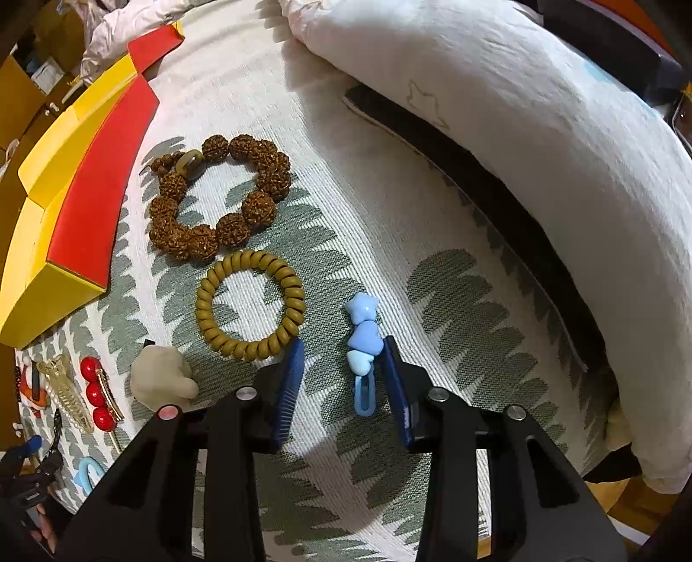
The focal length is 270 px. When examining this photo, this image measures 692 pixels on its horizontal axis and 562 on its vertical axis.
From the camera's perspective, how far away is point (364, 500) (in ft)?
0.307

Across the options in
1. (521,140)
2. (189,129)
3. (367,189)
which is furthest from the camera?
(189,129)

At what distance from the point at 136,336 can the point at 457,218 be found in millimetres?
209

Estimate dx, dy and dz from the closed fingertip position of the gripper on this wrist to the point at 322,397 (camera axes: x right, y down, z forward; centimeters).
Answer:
(-1.0, 1.8, -1.5)

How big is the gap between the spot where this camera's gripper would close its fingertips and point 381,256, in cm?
5.1

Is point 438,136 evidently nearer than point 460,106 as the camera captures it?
No

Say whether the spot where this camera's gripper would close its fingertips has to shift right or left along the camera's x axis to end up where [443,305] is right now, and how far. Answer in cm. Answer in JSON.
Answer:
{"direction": "right", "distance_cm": 4.9}

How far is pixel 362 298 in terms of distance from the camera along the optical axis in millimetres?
122

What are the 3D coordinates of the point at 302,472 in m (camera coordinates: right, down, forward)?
(-0.019, 0.092, 0.102)

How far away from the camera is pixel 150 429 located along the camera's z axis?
52mm

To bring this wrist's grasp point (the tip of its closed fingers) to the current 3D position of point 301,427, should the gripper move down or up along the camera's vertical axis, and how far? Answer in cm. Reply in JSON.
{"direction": "down", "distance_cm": 3.3}

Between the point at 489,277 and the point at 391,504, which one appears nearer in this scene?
the point at 391,504

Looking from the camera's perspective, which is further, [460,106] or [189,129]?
[189,129]

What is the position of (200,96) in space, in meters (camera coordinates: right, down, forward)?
(-0.141, -0.182, 0.194)

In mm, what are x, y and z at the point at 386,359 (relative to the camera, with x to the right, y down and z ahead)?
(18, 33, 104)

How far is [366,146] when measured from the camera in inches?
6.31

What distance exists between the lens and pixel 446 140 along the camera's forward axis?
153 millimetres

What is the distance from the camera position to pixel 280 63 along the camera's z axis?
0.191 meters

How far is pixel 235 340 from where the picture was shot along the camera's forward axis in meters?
0.116

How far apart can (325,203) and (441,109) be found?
0.080 m

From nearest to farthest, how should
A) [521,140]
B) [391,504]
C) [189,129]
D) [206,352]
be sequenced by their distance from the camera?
1. [521,140]
2. [391,504]
3. [206,352]
4. [189,129]

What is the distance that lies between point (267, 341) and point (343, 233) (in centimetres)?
6.6

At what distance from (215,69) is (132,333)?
280mm

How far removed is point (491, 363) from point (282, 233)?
128 millimetres

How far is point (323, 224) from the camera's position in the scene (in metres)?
0.140

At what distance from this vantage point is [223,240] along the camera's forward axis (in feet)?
0.415

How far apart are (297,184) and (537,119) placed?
130 mm
